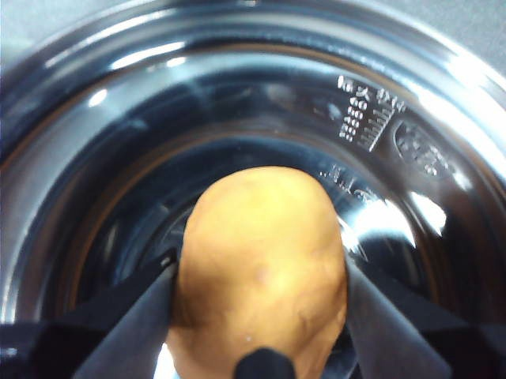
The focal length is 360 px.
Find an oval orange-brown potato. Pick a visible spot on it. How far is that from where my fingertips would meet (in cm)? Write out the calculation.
Where the fingertips would meet: at (258, 257), depth ≈ 13.4 cm
Oval orange-brown potato: at (261, 283), depth ≈ 9.1 cm
Ahead = object depth - fingertip depth = 9.1 - 13.4 = -4.3 cm
Right of the fingertips ≈ 0.1 cm
Down from the fingertips ≈ -0.1 cm
Total distance = sqrt(ahead^2 + right^2 + down^2) = sqrt((-4.3)^2 + 0.1^2 + (-0.1)^2) = 4.3 cm
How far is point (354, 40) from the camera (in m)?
0.121
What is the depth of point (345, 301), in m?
0.118
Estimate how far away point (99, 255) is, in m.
0.185
